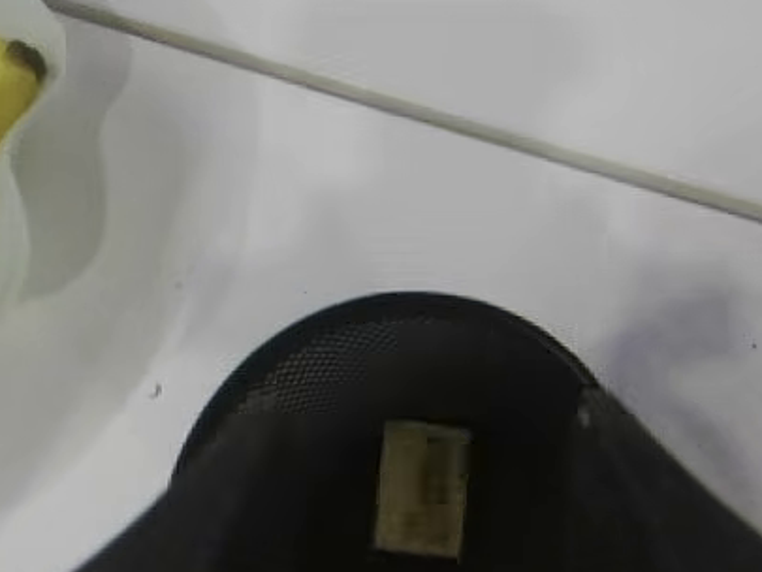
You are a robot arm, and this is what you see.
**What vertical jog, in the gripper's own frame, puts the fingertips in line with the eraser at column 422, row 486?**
Down by 8 cm.

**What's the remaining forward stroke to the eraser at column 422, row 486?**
9 cm.

